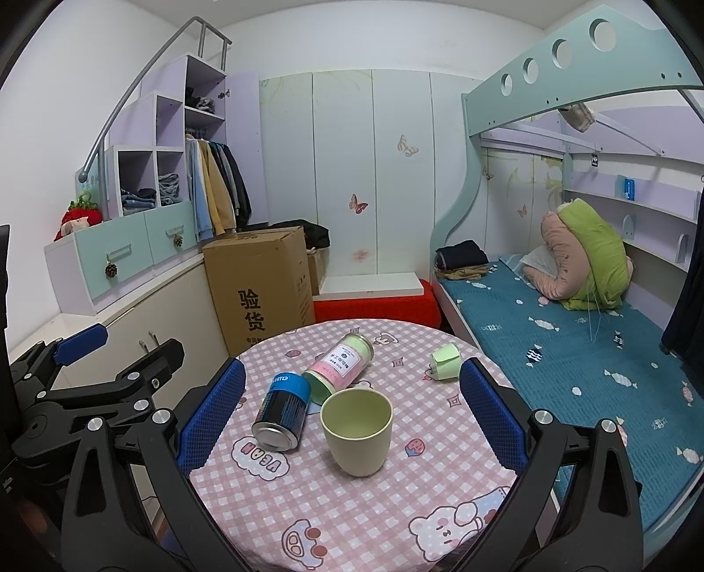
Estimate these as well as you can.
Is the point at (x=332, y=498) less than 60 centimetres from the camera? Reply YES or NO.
YES
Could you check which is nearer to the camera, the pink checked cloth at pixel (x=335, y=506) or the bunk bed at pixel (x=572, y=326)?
In the comparison between the pink checked cloth at pixel (x=335, y=506) and the bunk bed at pixel (x=572, y=326), the closer to the camera is the pink checked cloth.
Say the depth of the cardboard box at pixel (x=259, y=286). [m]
From where the picture was taken, the cardboard box at pixel (x=259, y=286) is about 1.191 metres away.
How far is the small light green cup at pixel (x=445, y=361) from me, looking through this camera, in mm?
The z-distance from the camera to the small light green cup at pixel (x=445, y=361) is 419 millimetres.
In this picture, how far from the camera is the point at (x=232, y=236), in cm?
In this image, the depth of the point at (x=232, y=236) is roughly 135.4 centimetres.
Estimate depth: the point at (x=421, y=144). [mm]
The range from the camera to the point at (x=421, y=144) is 1579 millimetres.
